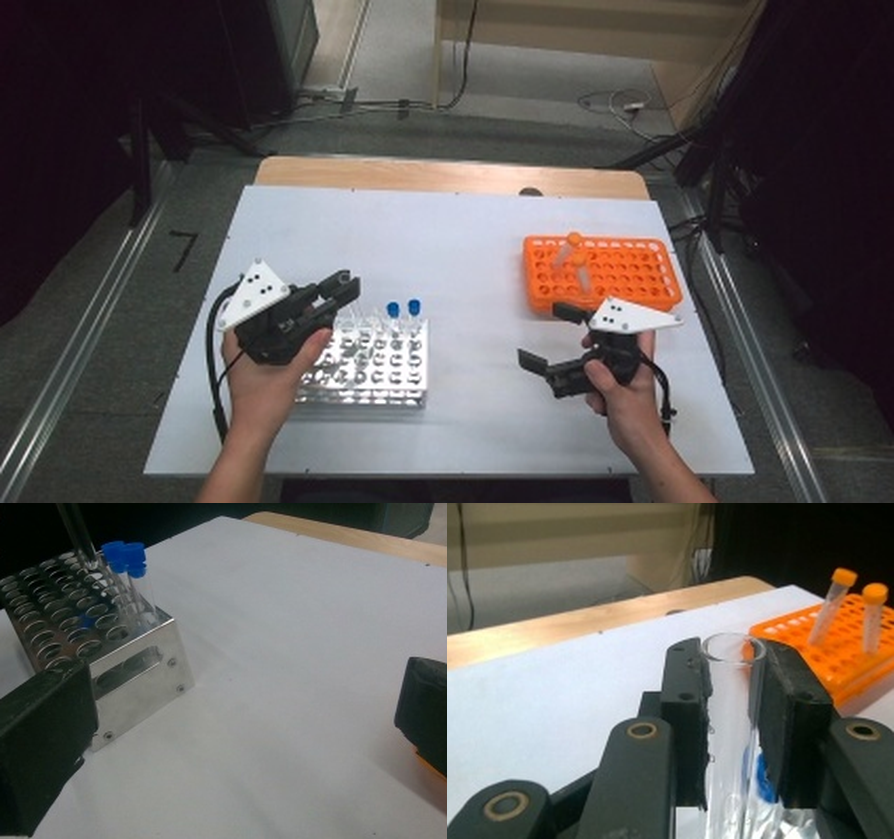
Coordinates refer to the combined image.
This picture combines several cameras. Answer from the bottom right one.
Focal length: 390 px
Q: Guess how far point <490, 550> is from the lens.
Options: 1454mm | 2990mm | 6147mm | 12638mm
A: 1454mm
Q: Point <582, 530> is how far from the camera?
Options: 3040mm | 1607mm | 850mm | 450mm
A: 1607mm
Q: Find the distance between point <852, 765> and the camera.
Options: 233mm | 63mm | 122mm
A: 63mm
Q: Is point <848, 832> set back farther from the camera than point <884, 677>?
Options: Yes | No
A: No
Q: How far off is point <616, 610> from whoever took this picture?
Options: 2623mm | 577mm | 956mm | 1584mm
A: 577mm
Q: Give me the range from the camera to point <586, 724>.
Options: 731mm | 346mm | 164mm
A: 346mm
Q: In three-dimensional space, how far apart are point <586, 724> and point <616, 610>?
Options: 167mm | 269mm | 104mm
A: 269mm
